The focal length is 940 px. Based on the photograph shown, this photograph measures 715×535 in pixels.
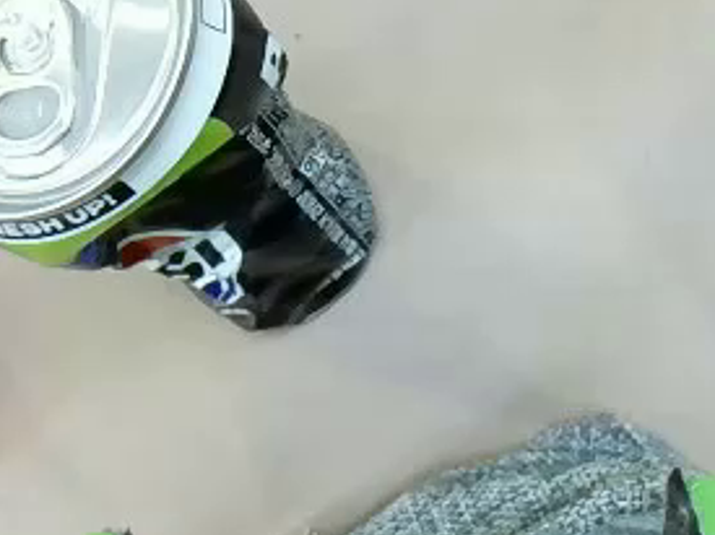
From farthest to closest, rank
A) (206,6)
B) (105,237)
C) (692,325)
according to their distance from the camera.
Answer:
1. (692,325)
2. (105,237)
3. (206,6)

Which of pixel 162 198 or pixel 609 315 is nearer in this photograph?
pixel 162 198

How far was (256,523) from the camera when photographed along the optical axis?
0.243 m

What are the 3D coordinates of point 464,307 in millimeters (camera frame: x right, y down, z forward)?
(27, 10, 241)

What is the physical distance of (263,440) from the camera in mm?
245

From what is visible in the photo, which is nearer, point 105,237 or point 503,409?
point 105,237

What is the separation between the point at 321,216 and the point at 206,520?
0.313 feet

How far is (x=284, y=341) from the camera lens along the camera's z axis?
247mm

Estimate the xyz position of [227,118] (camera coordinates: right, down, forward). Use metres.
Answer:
(-0.019, -0.022, 0.135)

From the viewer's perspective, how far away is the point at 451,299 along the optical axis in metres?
0.241

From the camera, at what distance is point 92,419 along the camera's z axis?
252 mm

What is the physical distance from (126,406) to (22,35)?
0.144 m

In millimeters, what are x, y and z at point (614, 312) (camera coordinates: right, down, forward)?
(66, 12, 235)

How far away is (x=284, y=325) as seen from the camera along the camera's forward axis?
24.5cm

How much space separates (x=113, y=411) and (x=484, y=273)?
0.352 ft

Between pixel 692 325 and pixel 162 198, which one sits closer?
pixel 162 198

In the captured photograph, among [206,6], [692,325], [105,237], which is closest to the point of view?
[206,6]

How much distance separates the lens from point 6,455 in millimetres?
255

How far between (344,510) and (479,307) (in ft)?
0.208

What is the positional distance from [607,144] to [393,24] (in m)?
0.066

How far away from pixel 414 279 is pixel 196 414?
0.069 meters

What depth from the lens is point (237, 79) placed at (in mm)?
133

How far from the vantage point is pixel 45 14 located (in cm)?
12.6
